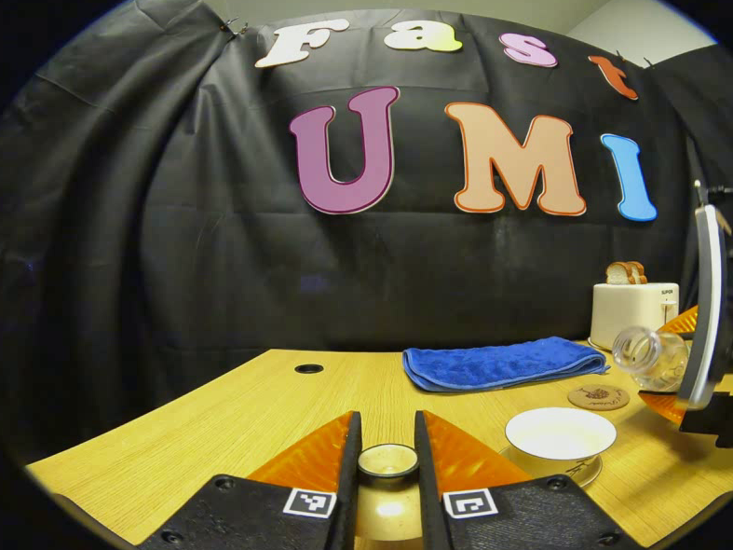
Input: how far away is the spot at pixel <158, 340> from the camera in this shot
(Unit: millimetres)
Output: 568 mm.
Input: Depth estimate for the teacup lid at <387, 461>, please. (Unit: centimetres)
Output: 9.5 cm.
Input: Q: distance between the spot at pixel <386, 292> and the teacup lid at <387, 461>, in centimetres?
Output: 56.7 cm.
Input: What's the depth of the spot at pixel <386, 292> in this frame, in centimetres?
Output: 65.9 cm.
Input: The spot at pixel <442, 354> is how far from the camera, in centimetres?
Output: 53.2 cm.
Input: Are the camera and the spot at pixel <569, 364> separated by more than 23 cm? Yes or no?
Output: Yes.
